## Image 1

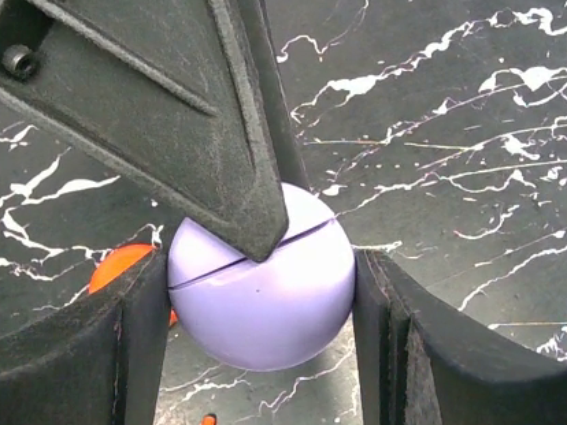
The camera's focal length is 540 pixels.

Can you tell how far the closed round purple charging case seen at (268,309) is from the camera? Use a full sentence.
The camera is separated from the closed round purple charging case seen at (268,309) by 13.1 cm.
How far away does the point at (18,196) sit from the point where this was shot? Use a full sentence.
Measured from the camera, the point at (18,196) is 31.5 cm away.
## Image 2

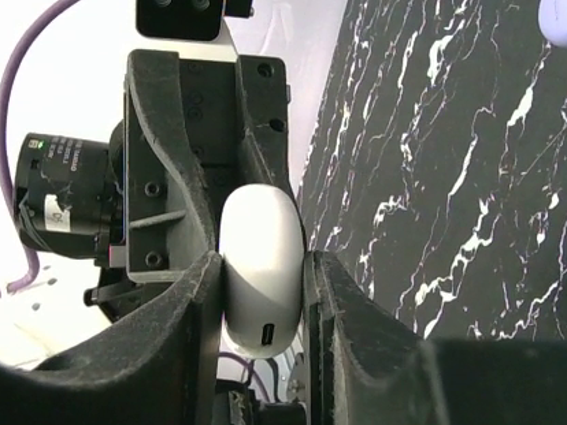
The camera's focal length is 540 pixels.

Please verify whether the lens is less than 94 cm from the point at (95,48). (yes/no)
yes
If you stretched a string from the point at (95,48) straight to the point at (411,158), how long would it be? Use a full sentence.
Between the point at (95,48) and the point at (411,158), the distance is 42.1 cm.
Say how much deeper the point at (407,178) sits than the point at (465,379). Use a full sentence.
Measured from the camera, the point at (407,178) sits behind the point at (465,379) by 42.7 cm.
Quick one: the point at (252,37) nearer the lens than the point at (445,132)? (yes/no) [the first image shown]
yes
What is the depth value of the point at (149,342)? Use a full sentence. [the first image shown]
The distance between the lens and the point at (149,342) is 12.1 cm.
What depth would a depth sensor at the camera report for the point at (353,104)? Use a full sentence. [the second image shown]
The depth at the point at (353,104) is 60.0 cm.
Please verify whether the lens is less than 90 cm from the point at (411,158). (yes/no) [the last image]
yes
